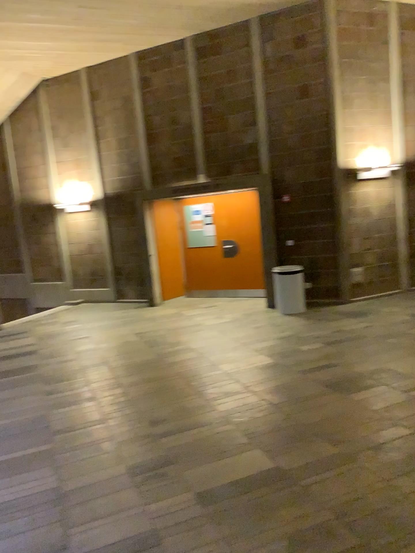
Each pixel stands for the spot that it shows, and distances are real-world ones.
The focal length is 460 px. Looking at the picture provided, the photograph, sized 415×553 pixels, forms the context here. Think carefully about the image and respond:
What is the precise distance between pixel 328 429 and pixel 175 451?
1148mm

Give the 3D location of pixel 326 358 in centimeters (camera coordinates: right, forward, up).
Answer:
(128, 492, -95)

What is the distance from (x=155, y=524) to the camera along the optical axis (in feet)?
8.45

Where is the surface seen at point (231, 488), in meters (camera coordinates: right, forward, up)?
(0.15, 2.83, -1.34)

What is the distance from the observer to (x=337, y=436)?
331cm

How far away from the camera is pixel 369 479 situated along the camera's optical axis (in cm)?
277

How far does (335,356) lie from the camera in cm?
495

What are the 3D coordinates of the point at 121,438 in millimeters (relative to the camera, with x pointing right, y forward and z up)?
(-671, 3600, -1319)

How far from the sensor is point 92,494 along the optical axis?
9.51ft

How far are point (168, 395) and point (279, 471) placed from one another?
166cm

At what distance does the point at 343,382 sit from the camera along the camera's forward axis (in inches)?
168

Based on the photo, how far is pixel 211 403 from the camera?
409cm

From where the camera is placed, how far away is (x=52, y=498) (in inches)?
114

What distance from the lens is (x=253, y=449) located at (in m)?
3.25
